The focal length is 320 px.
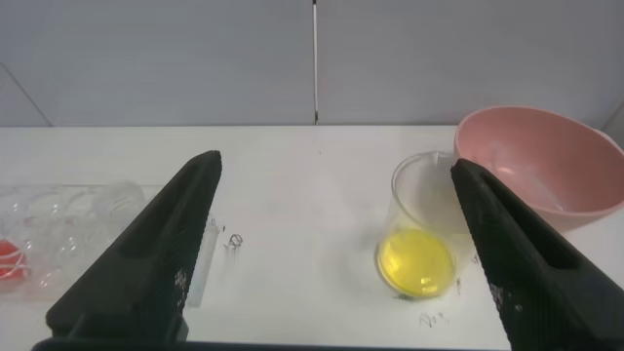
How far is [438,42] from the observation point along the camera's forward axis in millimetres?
357

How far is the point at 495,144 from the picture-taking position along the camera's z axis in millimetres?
365

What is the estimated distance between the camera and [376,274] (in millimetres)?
297

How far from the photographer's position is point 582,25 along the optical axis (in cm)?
34.1

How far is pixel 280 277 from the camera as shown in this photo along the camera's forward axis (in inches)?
11.78

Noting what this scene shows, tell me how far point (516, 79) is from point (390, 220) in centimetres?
24.5

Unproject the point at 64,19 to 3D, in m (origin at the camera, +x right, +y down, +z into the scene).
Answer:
(-0.275, -0.179, 0.351)

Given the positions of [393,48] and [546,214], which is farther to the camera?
[393,48]

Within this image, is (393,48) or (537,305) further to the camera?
(393,48)

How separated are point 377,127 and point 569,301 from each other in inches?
15.49

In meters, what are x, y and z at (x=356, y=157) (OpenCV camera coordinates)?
(0.060, -0.028, 0.405)

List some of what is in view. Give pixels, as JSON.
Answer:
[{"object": "beaker", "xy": [424, 239]}]

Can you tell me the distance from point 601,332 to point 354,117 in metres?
0.396

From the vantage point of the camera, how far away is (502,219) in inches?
3.51

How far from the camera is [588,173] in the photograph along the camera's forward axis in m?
0.316

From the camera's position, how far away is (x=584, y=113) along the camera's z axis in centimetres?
42.4

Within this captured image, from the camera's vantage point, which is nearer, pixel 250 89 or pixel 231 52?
pixel 231 52
